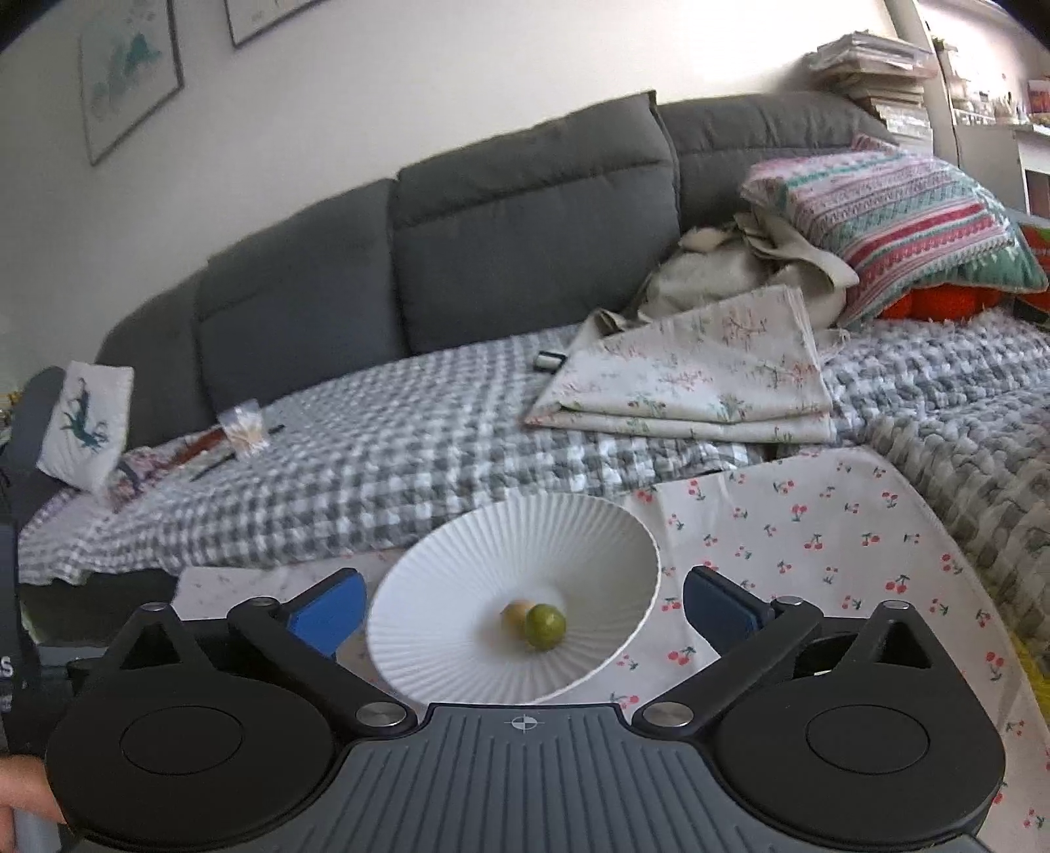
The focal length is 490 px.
Do you know how wide the green oval fruit at (545,623) is?
Answer:
roughly 1.1in
How far into the scene is the cherry-print cloth at (833,528), counting from the camera?
Answer:
roughly 12.4in
Next: the grey checked blanket at (380,454) or the green oval fruit at (545,623), which is closer to the camera?
Answer:
the green oval fruit
